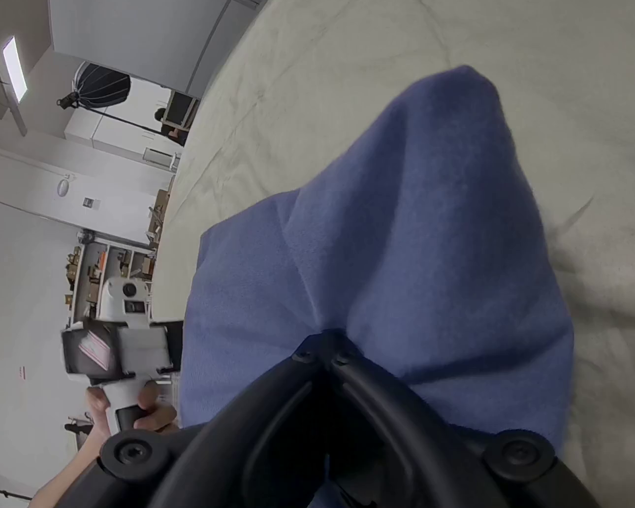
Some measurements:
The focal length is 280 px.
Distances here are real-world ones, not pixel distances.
Measure the point at (157,24) to the point at (178,36), straight line. -> 16.1 cm
how much behind the point at (370,75) is the point at (157,24) -> 94.8 cm
the depth at the point at (424,55)? -> 10.1 cm
How far away does the point at (197,7) sit from the point where this was shot? -> 100.4 cm
The point at (249,91) — depth? -> 34.0 cm
Let me know the depth of the point at (178,36). -> 119.0 cm
Give me the range from the camera to the point at (352,26). -> 15.3 cm
How far is it from the point at (249,91) over to the point at (352,26)? -> 23.1 cm
